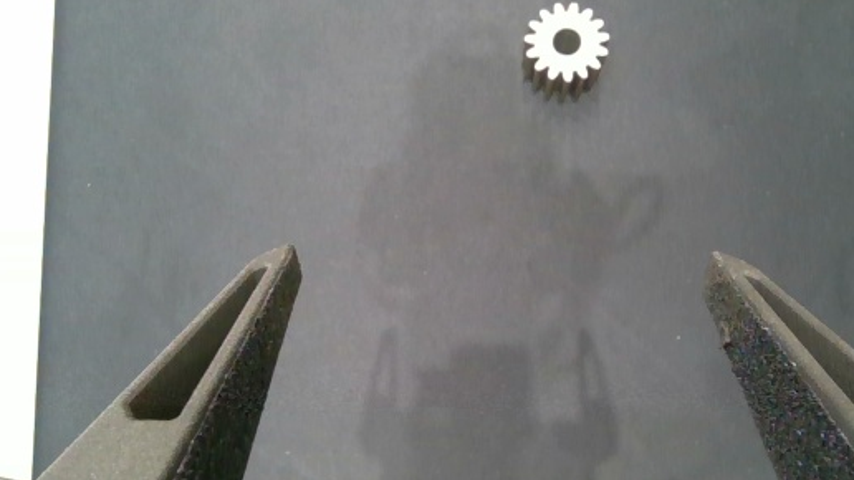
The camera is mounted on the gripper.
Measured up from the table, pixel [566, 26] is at 2.4 cm.
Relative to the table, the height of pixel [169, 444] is 21.6 cm.
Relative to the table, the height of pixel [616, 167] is 0.0 cm.
